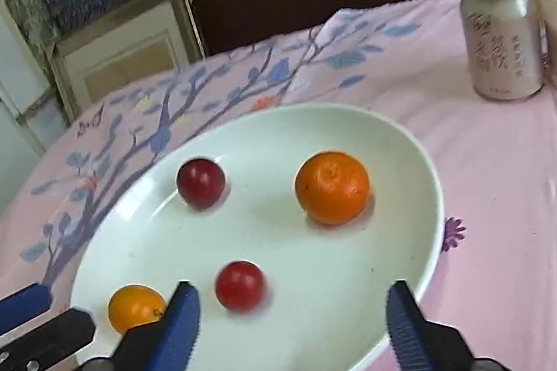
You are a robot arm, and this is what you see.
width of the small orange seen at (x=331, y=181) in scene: 1.8 in
